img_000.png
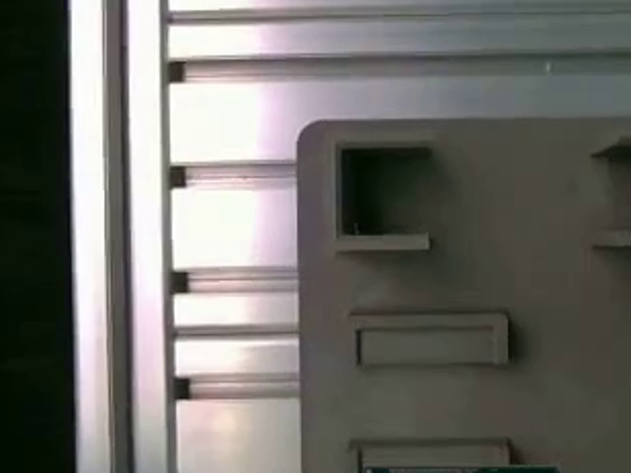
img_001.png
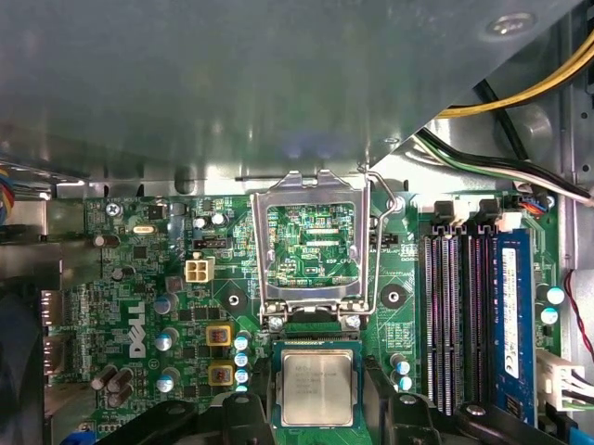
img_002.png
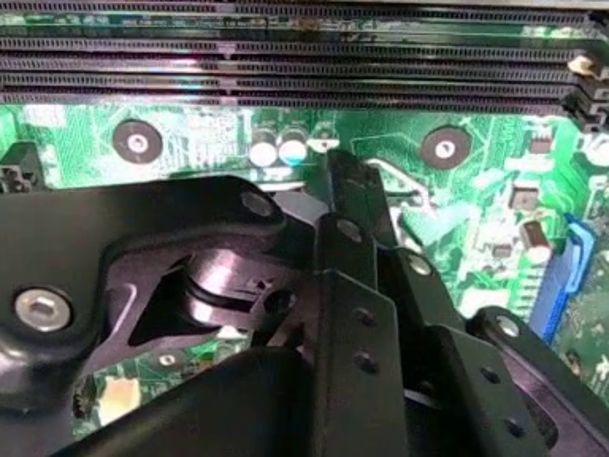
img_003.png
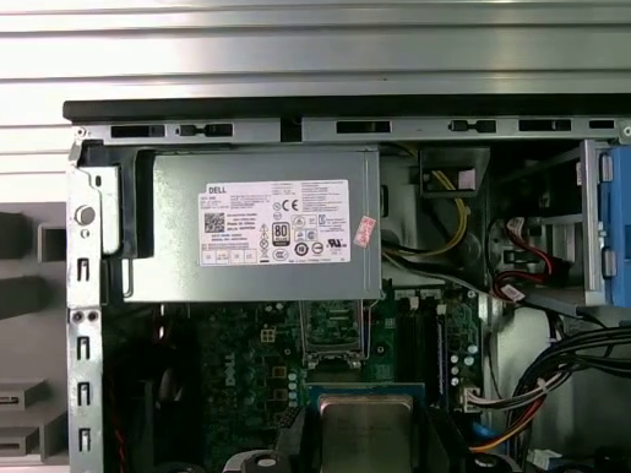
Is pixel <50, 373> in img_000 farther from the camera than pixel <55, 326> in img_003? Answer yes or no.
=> Yes
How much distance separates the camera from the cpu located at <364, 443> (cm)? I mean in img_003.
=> 15.0 cm
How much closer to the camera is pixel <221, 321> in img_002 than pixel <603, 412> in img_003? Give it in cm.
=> 28.7 cm
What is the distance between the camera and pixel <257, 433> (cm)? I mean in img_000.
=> 31.1 cm
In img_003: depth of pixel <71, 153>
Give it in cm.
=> 24.4 cm
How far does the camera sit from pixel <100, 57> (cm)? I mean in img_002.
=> 13.6 cm
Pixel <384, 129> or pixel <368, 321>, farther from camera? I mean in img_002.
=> Pixel <384, 129>
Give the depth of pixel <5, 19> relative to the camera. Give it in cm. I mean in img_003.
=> 42.1 cm
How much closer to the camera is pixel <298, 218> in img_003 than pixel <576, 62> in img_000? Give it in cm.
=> 4.6 cm
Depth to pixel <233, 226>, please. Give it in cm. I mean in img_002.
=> 10.1 cm
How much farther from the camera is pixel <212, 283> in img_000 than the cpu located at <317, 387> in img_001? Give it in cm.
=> 16.5 cm
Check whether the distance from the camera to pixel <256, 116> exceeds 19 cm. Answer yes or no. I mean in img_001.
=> No
